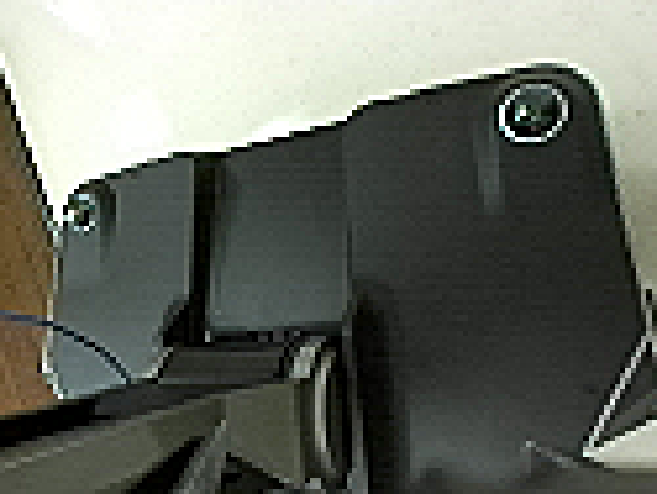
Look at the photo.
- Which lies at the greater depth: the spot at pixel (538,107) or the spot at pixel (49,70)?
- the spot at pixel (49,70)
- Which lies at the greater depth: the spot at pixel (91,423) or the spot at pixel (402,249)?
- the spot at pixel (402,249)
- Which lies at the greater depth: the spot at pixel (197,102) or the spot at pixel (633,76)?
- the spot at pixel (197,102)
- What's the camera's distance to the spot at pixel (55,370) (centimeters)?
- ~57.3 cm
